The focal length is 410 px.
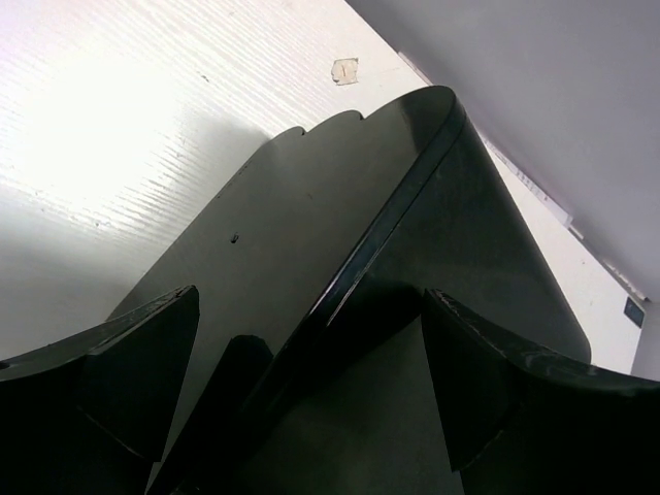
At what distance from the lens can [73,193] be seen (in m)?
0.242

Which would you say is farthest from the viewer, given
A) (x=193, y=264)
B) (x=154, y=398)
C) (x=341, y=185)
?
(x=193, y=264)

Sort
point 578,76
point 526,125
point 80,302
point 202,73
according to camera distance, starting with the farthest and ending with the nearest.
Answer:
point 526,125
point 578,76
point 202,73
point 80,302

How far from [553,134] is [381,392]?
411mm

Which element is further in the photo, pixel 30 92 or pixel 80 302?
pixel 80 302

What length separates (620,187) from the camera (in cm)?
47.7

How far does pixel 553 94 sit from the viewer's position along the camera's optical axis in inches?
14.73

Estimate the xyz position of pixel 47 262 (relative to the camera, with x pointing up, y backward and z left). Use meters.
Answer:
(-0.006, -0.238, 0.163)

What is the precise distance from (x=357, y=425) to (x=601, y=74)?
14.14 inches

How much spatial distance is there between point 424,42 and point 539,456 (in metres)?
0.387

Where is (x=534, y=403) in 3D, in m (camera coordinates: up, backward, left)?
(-0.026, -0.068, -0.036)

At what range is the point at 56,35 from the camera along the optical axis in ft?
0.754

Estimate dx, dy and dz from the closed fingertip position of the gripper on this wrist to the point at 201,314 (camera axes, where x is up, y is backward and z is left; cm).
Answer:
(-1.0, -2.3, 4.6)

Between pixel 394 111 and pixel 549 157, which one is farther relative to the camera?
pixel 549 157

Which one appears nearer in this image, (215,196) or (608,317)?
(215,196)

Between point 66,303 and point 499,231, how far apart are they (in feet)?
0.810

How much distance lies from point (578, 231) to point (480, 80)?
355 mm

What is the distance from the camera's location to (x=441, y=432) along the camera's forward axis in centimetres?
16.0

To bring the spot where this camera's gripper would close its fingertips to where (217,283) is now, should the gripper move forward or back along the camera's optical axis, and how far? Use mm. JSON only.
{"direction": "forward", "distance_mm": 33}

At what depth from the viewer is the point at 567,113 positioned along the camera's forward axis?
15.42 inches

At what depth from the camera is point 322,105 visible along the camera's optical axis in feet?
1.092

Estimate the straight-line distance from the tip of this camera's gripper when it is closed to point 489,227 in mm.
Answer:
80

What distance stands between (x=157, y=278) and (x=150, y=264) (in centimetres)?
3.1

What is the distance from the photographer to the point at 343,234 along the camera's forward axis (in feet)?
0.456

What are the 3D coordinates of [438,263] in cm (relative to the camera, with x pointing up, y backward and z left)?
(-0.4, -15.0, -4.3)

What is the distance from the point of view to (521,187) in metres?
0.496

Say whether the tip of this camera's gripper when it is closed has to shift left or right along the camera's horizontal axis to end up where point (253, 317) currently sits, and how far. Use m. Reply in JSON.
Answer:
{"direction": "left", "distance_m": 0.019}
